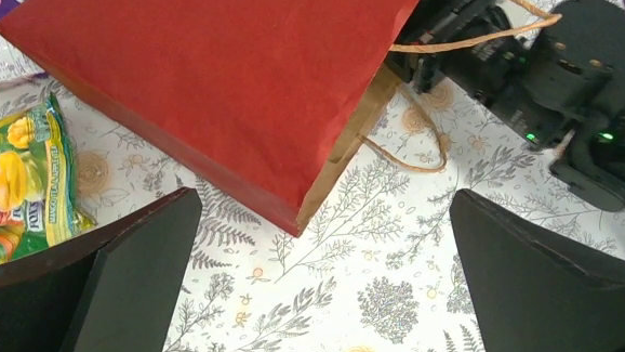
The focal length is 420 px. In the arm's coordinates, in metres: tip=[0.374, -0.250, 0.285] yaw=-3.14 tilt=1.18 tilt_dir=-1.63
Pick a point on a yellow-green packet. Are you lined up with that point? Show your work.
Yellow-green packet: pixel (27, 181)
Where the gripper would land if it went straight down: (284, 243)
Gap right in the picture ~ -0.225 m
Gap up in the picture ~ 0.046 m
Picture right, in the arm's axes = (cos(yaw), sin(yaw)) = (cos(-3.14), sin(-3.14)) = (-1.000, -0.002)
Picture up, in the arm's axes = (-sin(yaw), cos(yaw)) = (0.002, -1.000)
Move = gap right * picture right + gap up * picture up = -0.225 * (-1.000, -0.002) + 0.046 * (0.002, -1.000) = (0.225, -0.046) m
Goal = tip + move = (0.374, -0.250) + (0.225, -0.046) = (0.599, -0.296) m
Distance to move = sqrt(0.225**2 + (-0.046)**2) = 0.230 m
Lined up (within 0.02 m)? 0.230 >= 0.02, so no
